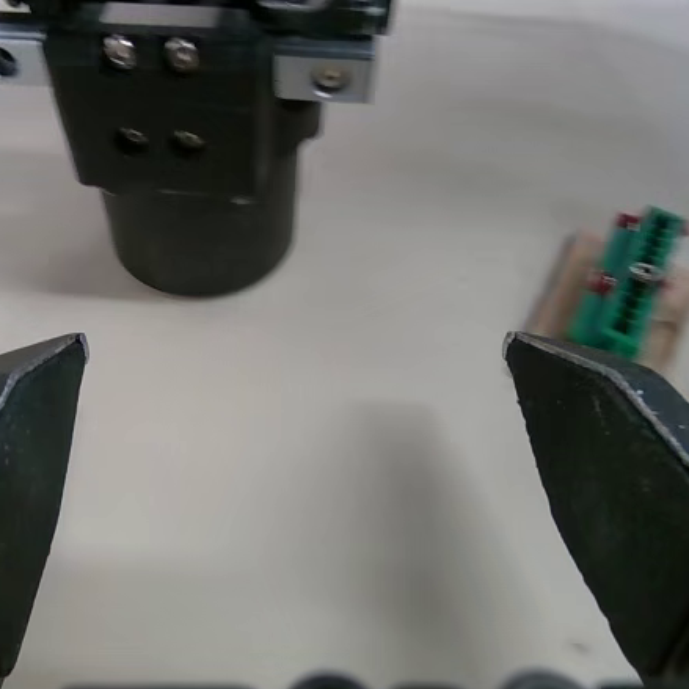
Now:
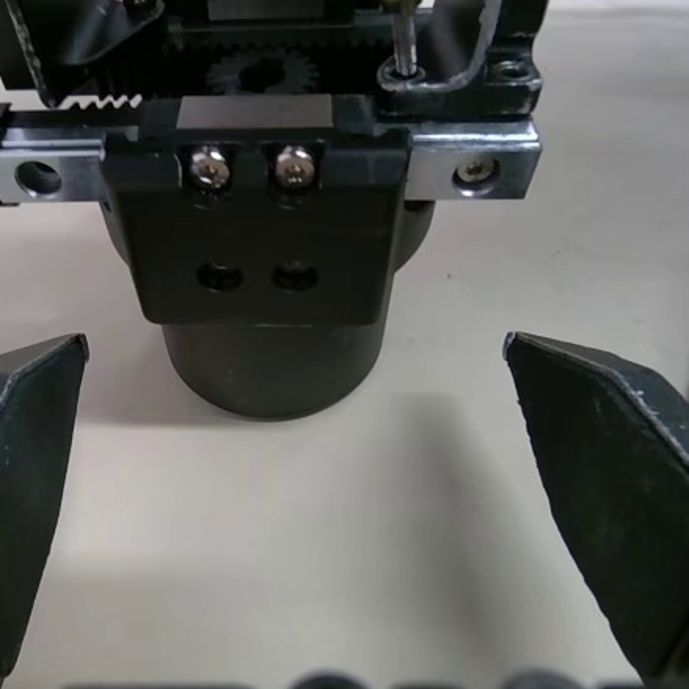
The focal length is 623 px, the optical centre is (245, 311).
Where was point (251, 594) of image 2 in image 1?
[160, 431]
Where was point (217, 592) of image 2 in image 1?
[132, 428]
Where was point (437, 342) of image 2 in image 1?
[345, 258]
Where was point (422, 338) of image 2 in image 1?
[333, 254]
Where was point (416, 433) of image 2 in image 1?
[314, 325]
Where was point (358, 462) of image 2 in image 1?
[263, 343]
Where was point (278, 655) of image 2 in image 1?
[174, 474]
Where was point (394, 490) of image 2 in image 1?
[288, 365]
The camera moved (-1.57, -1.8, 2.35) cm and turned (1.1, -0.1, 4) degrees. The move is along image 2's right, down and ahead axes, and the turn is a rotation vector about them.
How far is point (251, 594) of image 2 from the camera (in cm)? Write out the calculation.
In image 1: (160, 431)
Lens distortion: small
Without the rotation = (160, 431) rotated by (-1.1, 0.1, -4) degrees = (170, 449)
Disparity in y = 449 − 594 = -145 px
Pixels from centre = 449 − 311 = 138 px
Depth = (focal length × move down − pixels from centre × move ahead) / disparity = (623 × (-1.8) − 138 × 2.35) / (-145) = (-1121.4 − 324.3) / (-145) = -1445.7 / (-145) = 10.0 cm
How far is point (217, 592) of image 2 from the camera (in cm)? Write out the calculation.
In image 1: (132, 428)
Lens distortion: small
Without the rotation = (132, 428) rotated by (-1.1, 0.1, -4) degrees = (142, 448)
Disparity in y = 448 − 592 = -144 px
Pixels from centre = 448 − 311 = 137 px
Depth = (focal length × move down − pixels from centre × move ahead) / disparity = (623 × (-1.8) − 137 × 2.35) / (-144) = (-1121.4 − 321.95) / (-144) = -1443.35 / (-144) = 10.0 cm
